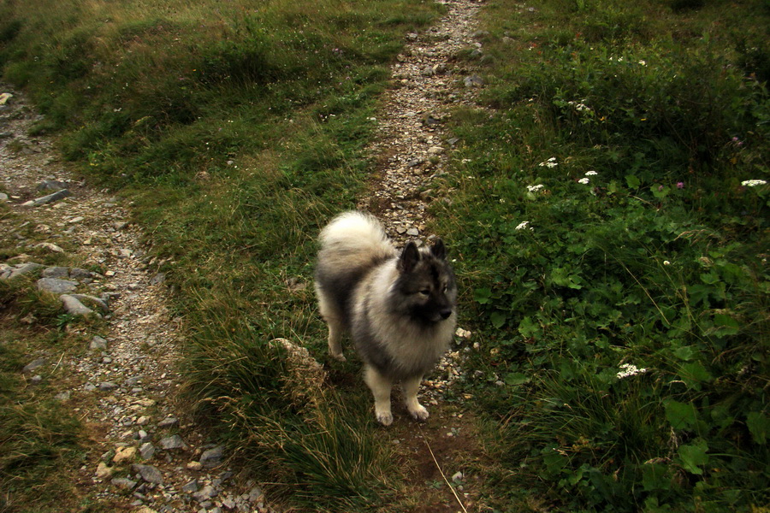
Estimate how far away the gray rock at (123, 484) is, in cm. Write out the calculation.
Opposite edges: (110, 480), (135, 485)
Physical size ≈ 19.4 cm
Size in pixels = √((135 − 110)² + (485 − 480)²) = 25 px
Focal length ≈ 460 px
Depth = focal length × physical size ÷ size in pixels = 460 × 19.4 ÷ 25 = 357.0 cm
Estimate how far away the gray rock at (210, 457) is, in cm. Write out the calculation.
Opposite edges: (199, 461), (223, 452)
Physical size ≈ 21.3 cm
Size in pixels = √((223 − 199)² + (461 − 452)²) = 26 px
Depth = focal length × physical size ÷ size in pixels = 460 × 21.3 ÷ 26 = 376.8 cm
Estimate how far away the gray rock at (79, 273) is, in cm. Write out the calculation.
Opposite edges: (69, 272), (93, 276)
Physical size ≈ 30.3 cm
Size in pixels = √((93 − 69)² + (276 − 272)²) = 24 px
Depth = focal length × physical size ÷ size in pixels = 460 × 30.3 ÷ 24 = 580.8 cm
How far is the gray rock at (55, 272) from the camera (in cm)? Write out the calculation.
Opposite edges: (42, 271), (68, 271)
Physical size ≈ 32.4 cm
Size in pixels = 68 − 42 = 26 px
Depth = focal length × physical size ÷ size in pixels = 460 × 32.4 ÷ 26 = 573.2 cm
